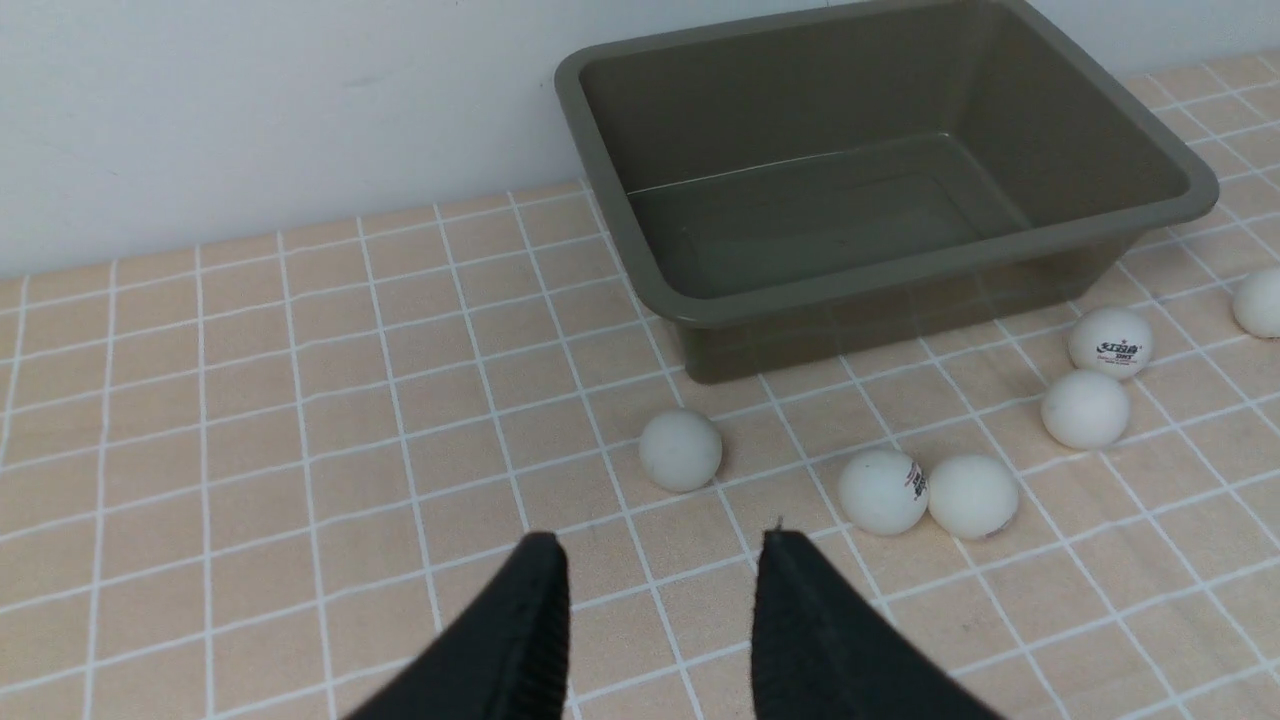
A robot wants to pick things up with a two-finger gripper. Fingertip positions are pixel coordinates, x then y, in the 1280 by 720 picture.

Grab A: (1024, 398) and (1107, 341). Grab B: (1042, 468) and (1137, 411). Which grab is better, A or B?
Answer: B

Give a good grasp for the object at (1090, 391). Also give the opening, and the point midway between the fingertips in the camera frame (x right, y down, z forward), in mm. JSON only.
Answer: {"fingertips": [[1000, 438], [1151, 414]], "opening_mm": 83, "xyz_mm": [219, 28, 460]}

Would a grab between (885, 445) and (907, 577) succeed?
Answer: Yes

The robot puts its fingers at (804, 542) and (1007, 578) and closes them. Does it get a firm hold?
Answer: No

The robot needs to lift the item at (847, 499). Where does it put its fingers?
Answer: [[822, 497], [1017, 522]]

